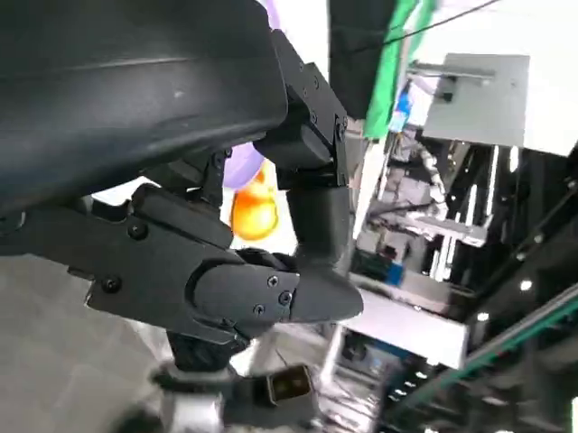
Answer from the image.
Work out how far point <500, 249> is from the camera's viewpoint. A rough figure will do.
Around 4.4 metres.
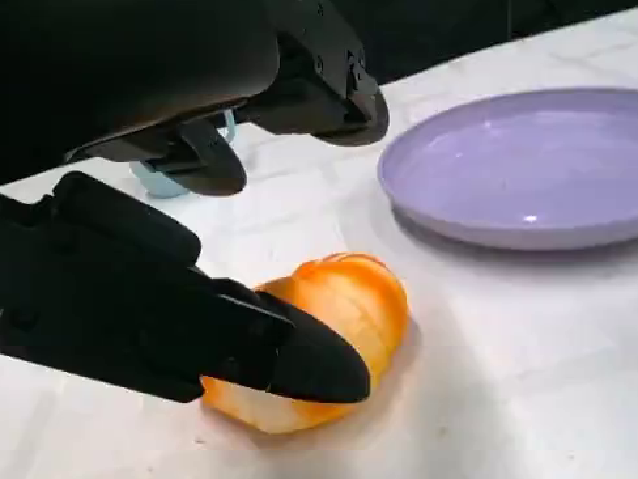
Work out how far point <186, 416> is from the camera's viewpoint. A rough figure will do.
Around 0.2 metres.
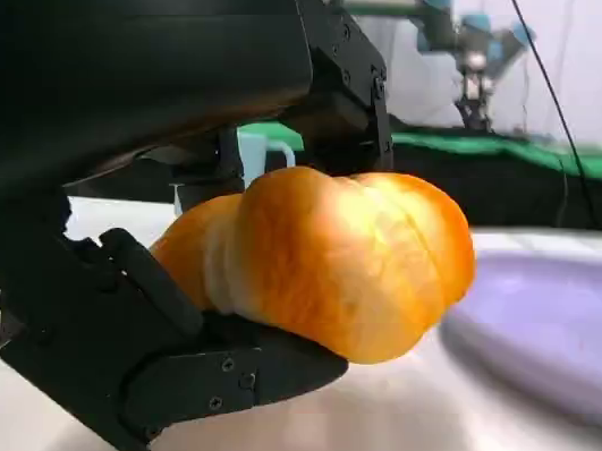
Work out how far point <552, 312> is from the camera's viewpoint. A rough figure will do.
Around 0.3 metres.
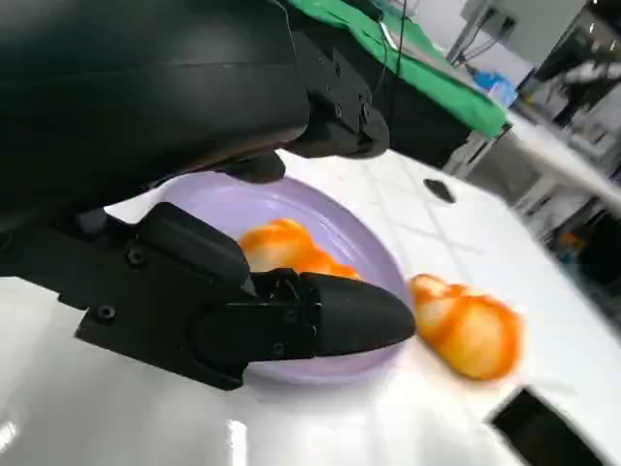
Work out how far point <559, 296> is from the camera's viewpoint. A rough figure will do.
Around 0.5 metres.
